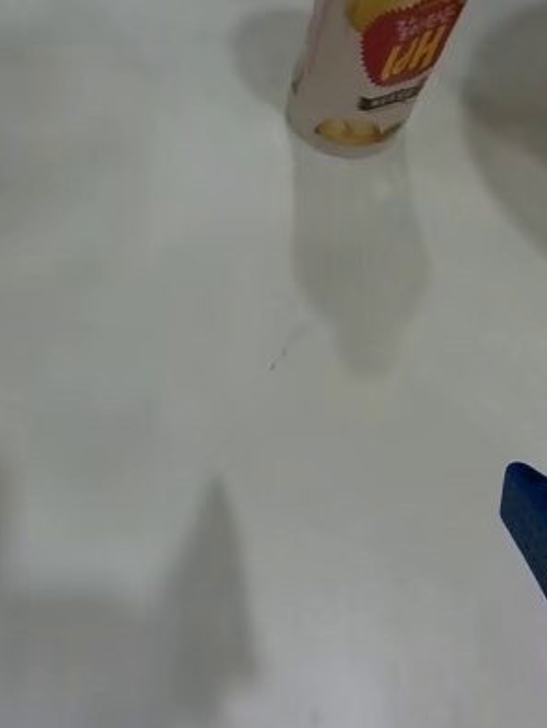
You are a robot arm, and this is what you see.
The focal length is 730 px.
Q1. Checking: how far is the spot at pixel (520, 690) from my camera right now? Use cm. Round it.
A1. 32

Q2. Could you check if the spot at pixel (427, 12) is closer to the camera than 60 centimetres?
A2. Yep.

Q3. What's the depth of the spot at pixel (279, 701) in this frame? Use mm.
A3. 303

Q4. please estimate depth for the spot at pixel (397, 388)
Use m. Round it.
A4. 0.36

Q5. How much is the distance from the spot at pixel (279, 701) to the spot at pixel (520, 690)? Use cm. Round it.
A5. 10

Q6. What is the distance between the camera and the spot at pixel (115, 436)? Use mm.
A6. 326

